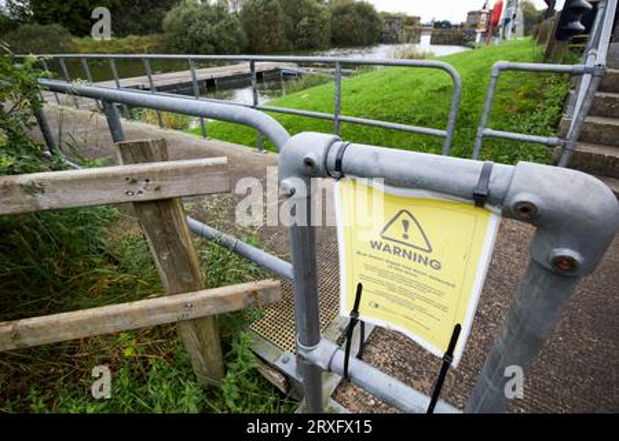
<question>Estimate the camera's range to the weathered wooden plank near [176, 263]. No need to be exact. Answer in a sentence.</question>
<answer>I'd say 1.5 metres.</answer>
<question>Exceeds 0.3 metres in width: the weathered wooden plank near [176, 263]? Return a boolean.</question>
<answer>False</answer>
